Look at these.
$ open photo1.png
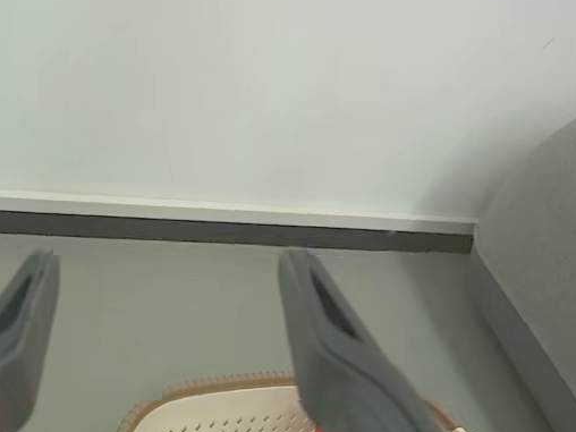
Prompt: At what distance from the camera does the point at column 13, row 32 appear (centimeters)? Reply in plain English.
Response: The camera is separated from the point at column 13, row 32 by 50.5 centimetres.

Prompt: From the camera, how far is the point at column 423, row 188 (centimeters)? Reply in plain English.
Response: The camera is separated from the point at column 423, row 188 by 82.4 centimetres.

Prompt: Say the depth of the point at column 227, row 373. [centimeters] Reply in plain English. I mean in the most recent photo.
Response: The distance from the camera to the point at column 227, row 373 is 61.0 centimetres.

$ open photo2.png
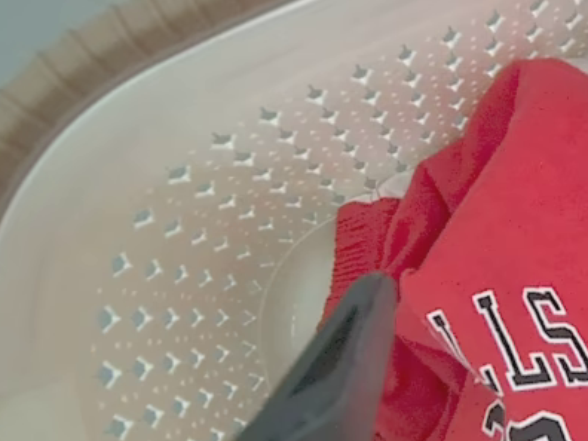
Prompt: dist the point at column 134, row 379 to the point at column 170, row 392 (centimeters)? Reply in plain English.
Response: Measured in 3D, the distance from the point at column 134, row 379 to the point at column 170, row 392 is 1.5 centimetres.

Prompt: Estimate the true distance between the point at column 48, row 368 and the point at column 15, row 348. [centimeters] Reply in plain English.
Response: The Euclidean distance from the point at column 48, row 368 to the point at column 15, row 348 measures 1.1 centimetres.

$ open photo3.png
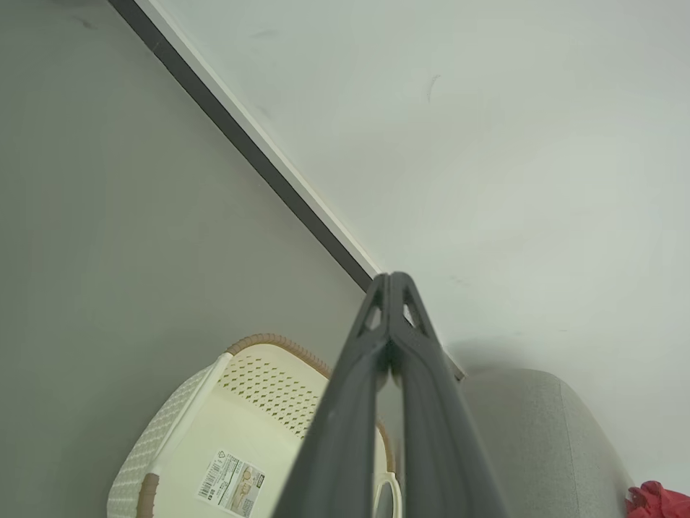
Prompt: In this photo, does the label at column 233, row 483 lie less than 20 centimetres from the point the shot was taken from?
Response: Nope

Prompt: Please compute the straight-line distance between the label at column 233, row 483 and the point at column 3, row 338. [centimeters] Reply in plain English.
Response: Taking depth into account, the label at column 233, row 483 and the point at column 3, row 338 are 28.8 centimetres apart.

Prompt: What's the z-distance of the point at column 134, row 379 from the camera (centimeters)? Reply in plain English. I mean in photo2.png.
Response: The z-distance from the camera to the point at column 134, row 379 is 19.1 centimetres.

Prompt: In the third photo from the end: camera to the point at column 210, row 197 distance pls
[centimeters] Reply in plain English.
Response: Seen from the camera, the point at column 210, row 197 lies at a depth of 72.0 centimetres.

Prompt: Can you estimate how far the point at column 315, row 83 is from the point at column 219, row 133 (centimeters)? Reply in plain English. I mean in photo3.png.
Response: The distance from the point at column 219, row 133 to the point at column 315, row 83 is 20.3 centimetres.

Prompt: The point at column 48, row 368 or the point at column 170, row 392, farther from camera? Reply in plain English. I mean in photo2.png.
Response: Of the point at column 48, row 368 and the point at column 170, row 392, the more remote from the camera is the point at column 170, row 392.

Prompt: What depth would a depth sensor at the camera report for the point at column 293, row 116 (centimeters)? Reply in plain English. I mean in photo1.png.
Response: The point at column 293, row 116 has a depth from the camera of 67.8 centimetres.

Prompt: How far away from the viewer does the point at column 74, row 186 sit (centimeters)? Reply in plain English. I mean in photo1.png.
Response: The point at column 74, row 186 sits 64.2 centimetres from the camera.

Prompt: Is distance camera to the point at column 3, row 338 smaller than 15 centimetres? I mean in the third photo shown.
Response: Nope

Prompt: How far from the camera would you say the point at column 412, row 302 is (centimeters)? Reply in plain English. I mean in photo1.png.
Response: The distance from the camera to the point at column 412, row 302 is 80.0 centimetres.

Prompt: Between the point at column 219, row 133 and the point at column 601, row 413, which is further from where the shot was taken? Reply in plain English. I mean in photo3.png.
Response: Of the point at column 601, row 413 and the point at column 219, row 133, the camera is farther from the point at column 601, row 413.

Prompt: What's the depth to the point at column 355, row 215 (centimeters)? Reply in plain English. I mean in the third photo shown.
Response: The point at column 355, row 215 is at a depth of 66.7 centimetres.

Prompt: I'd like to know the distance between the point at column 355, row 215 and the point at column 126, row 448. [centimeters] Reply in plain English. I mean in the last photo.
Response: The distance of the point at column 355, row 215 from the point at column 126, row 448 is about 46.5 centimetres.

